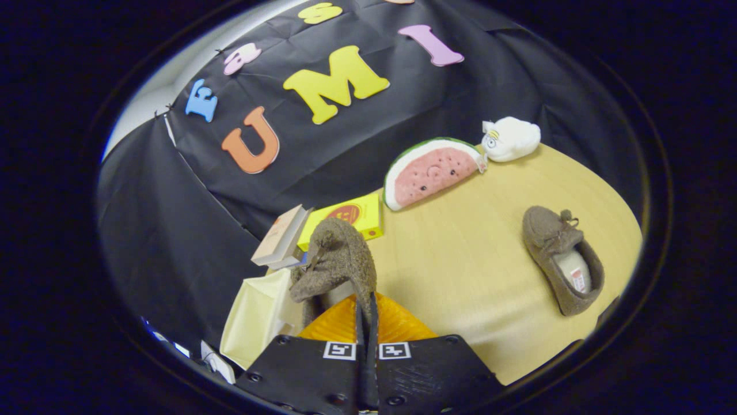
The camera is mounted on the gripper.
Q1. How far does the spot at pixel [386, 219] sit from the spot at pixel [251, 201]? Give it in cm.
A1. Around 78.3cm.

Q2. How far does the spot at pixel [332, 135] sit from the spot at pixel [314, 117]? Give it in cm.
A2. Around 12.2cm.

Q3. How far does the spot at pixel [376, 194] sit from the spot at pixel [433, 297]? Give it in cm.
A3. Around 41.2cm.

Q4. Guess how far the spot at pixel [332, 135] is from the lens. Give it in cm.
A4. The depth is 69.7cm.

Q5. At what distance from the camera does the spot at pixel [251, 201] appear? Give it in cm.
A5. 86.6cm.

